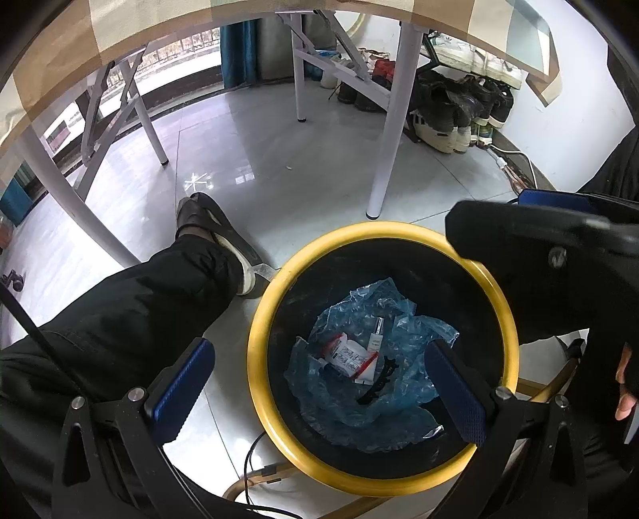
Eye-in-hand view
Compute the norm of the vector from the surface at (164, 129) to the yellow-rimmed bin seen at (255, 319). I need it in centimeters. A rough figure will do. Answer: 110 cm or so.
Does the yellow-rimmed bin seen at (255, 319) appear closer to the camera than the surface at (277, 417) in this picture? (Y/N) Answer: N
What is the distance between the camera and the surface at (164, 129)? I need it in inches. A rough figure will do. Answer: Somewhere near 31 in.
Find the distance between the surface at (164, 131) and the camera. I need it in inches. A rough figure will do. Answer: That's 31 in.
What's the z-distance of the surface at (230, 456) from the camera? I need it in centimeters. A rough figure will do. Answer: Roughly 32 cm.
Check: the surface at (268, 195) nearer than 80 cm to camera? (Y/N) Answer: Y
